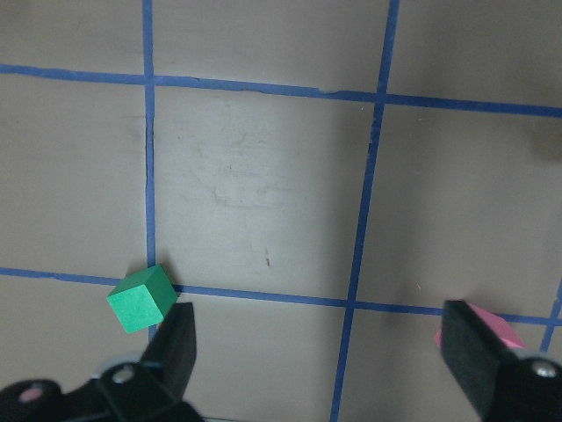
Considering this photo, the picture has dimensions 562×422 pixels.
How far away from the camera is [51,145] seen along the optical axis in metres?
0.451

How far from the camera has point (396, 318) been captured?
495mm

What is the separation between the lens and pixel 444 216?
45.6cm

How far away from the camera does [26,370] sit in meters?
0.539

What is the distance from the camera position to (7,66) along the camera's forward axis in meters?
0.429

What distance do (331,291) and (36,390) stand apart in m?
0.414

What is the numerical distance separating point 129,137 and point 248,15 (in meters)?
0.179

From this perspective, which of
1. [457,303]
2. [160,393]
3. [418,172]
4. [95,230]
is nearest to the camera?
[160,393]

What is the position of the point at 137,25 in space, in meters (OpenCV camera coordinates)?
(-0.152, -0.186, 0.412)

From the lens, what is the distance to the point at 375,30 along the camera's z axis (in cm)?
40.4

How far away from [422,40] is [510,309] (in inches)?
12.74

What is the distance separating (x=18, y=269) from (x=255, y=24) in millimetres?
401

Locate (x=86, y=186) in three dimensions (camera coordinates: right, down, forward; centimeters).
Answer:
(-22.7, -2.6, 46.3)

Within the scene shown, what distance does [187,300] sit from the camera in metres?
0.499

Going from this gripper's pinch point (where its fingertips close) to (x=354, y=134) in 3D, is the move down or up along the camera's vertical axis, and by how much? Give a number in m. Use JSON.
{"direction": "up", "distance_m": 0.119}

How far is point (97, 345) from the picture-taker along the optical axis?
0.523 metres

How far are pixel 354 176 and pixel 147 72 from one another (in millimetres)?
243

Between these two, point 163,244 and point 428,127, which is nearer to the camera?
point 428,127

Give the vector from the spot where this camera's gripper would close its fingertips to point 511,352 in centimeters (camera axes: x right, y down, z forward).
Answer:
(4.8, -0.1, -5.0)

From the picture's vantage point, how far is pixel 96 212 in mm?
471

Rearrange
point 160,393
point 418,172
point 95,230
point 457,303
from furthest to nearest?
point 95,230
point 418,172
point 457,303
point 160,393

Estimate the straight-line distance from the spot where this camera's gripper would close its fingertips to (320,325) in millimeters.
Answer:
359

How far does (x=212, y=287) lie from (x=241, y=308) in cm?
4.4

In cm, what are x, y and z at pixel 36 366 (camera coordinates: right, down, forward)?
(-33.0, 20.5, 53.7)

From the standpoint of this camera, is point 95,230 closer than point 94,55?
No

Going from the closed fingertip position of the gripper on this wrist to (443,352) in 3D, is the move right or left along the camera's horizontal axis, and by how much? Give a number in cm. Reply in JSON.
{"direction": "right", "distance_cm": 4.3}
